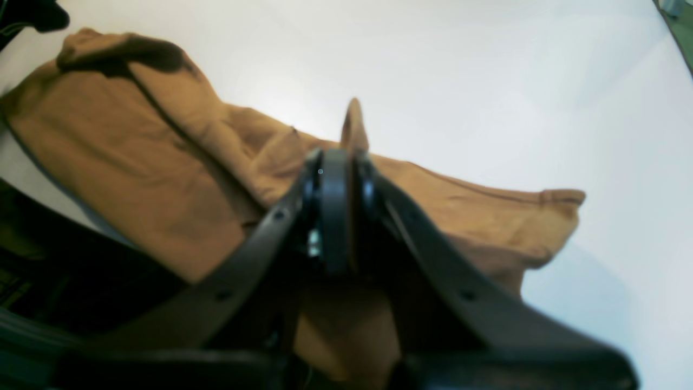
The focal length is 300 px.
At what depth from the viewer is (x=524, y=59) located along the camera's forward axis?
1.059 ft

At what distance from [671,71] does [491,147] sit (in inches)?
8.11

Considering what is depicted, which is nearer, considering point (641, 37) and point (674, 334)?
point (674, 334)

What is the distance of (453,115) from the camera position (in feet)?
0.969

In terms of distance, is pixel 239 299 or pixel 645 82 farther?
pixel 645 82

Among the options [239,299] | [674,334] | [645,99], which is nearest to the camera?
[239,299]

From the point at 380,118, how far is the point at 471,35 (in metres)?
0.170

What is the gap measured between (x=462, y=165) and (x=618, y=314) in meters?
0.148

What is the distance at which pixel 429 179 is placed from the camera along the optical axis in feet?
0.749

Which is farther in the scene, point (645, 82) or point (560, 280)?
point (645, 82)

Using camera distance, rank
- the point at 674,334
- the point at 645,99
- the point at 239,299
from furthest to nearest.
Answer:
1. the point at 645,99
2. the point at 674,334
3. the point at 239,299

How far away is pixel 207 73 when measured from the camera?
1.252 feet

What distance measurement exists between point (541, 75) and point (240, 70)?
346 mm

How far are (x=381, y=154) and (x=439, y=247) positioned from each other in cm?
21.6

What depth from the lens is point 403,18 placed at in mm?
392

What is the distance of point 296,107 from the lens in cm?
33.1

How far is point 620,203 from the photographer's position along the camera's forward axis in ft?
0.748

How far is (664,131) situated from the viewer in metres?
0.254

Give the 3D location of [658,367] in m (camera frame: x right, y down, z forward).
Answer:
(0.189, 0.104, 0.175)

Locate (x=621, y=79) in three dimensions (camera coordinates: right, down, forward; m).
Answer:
(0.271, -0.114, 0.290)

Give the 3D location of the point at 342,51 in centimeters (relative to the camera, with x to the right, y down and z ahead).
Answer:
(-0.5, -18.0, 37.1)

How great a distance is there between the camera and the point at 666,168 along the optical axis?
9.33 inches

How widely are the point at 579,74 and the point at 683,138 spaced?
4.13 inches
